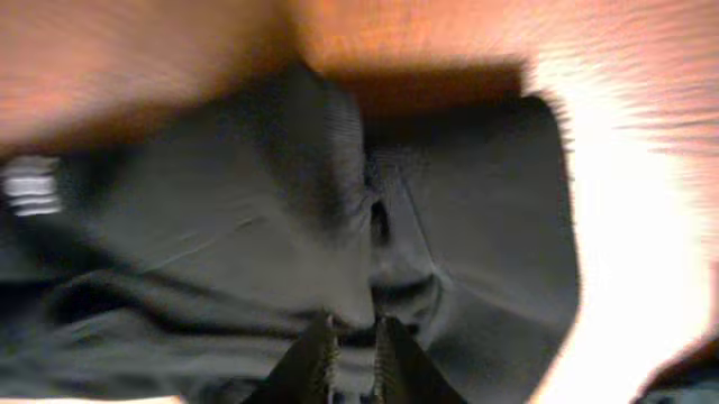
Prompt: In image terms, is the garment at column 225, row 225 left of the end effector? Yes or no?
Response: Yes

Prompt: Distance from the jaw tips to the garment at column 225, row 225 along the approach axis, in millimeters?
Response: 43

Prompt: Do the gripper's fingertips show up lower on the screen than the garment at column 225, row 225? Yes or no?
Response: Yes

